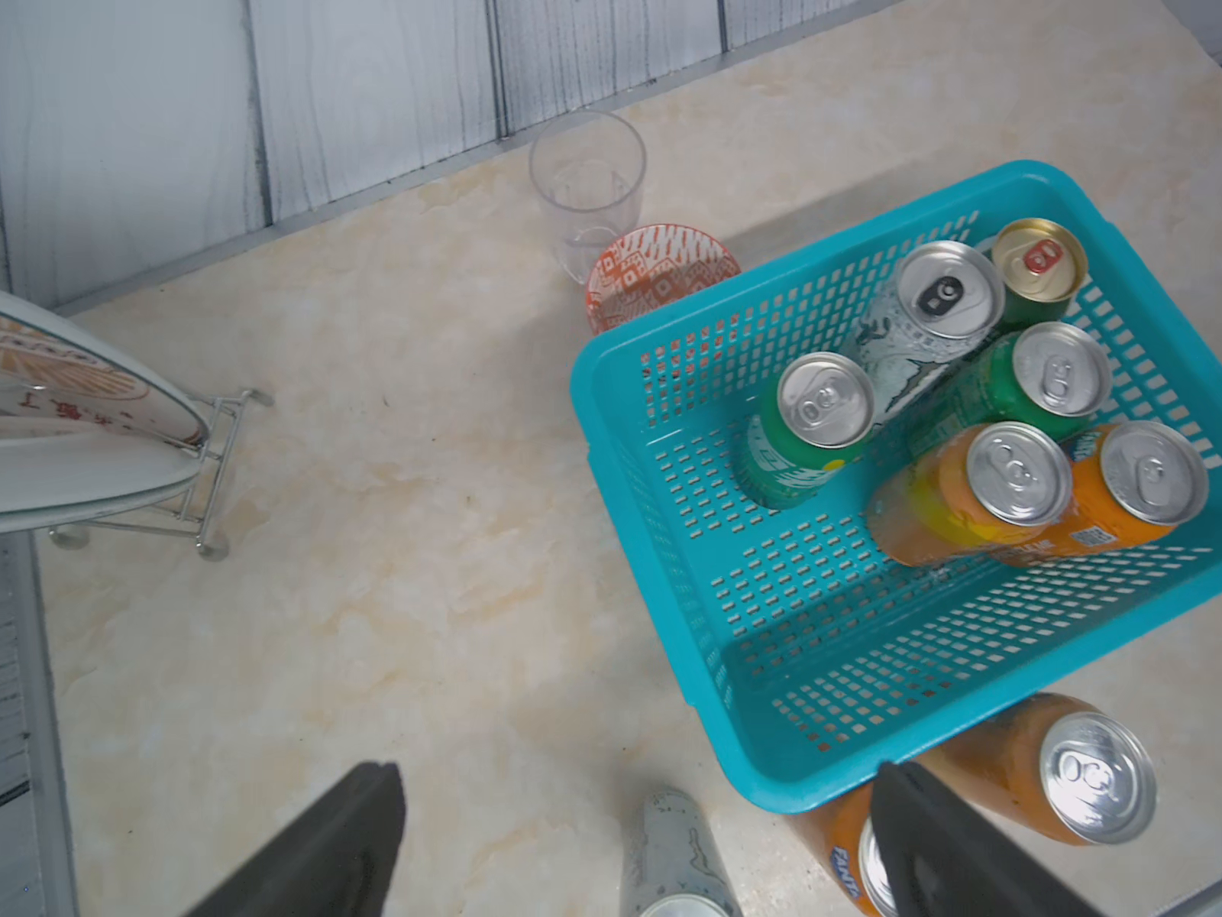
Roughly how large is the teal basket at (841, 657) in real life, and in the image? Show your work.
Real span ≈ 34.9 cm
Edges: (646, 604), (1185, 320)
Span in the image = √((1185 − 646)² + (604 − 320)²) = 609 px
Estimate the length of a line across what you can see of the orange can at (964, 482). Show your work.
Real span ≈ 6.1 cm
Edges: (954, 437), (981, 551)
Span in the image = √((981 − 954)² + (551 − 437)²) = 117 px
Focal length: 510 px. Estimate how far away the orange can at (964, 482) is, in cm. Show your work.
Depth = focal length × real span / span in the image = 510 × 6.1 / 117 = 26.6 cm
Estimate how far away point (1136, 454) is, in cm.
26.8
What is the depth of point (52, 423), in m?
0.28
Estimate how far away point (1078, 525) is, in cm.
28.2
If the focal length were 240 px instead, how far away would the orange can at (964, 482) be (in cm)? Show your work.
Depth = focal length × real span / span in the image = 240 × 6.1 / 117 = 12.5 cm
